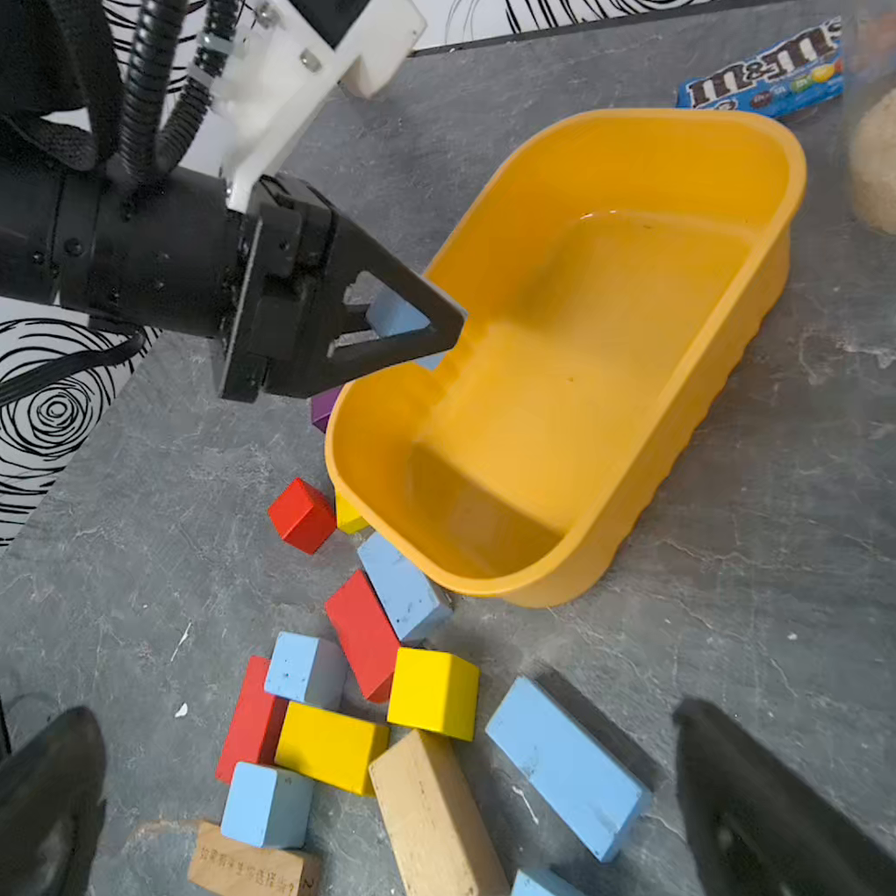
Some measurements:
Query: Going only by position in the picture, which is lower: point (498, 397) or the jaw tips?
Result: the jaw tips
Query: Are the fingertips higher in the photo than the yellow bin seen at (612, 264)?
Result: nope
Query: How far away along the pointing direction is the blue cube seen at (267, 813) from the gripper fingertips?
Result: 4.1 inches
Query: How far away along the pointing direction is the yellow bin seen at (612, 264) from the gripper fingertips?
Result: 11.2 inches
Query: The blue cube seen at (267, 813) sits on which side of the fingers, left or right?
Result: left
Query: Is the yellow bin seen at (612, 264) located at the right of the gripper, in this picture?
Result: yep
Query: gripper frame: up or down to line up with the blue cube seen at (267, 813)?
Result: down
